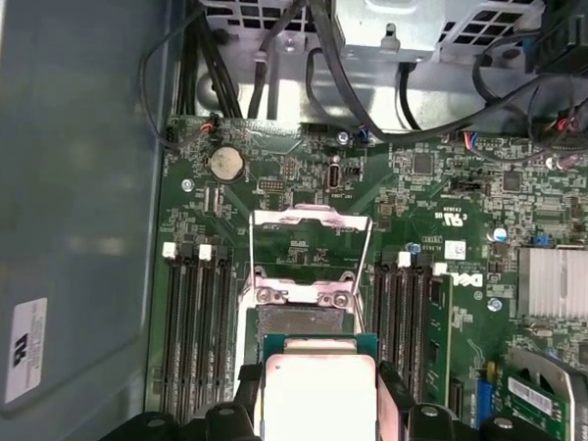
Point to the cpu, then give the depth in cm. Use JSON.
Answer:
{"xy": [319, 399], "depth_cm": 14.5}

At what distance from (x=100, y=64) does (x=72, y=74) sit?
2.5 centimetres

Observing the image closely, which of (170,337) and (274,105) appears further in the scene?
(274,105)

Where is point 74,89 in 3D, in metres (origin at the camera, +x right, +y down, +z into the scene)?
(-0.076, -0.046, 0.135)

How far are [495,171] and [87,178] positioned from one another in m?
0.230

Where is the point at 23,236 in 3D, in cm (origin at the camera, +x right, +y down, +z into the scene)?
(-8.2, 0.5, 11.7)

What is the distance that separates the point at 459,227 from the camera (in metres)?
0.243

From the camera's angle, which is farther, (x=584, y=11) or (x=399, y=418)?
(x=584, y=11)

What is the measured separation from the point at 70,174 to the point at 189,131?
11.3 centimetres

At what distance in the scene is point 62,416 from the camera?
0.149m

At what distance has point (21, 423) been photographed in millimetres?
125

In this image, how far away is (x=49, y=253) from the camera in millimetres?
132

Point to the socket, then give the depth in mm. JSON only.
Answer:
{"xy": [304, 319], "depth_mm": 234}

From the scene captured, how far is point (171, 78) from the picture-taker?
25.2 cm

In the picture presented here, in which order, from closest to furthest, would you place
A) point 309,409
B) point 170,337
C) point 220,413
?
point 220,413, point 309,409, point 170,337

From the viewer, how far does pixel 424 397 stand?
0.750 feet

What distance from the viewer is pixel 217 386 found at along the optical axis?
0.232 m

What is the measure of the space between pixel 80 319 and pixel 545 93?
11.36 inches

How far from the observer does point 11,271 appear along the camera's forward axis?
0.374 ft
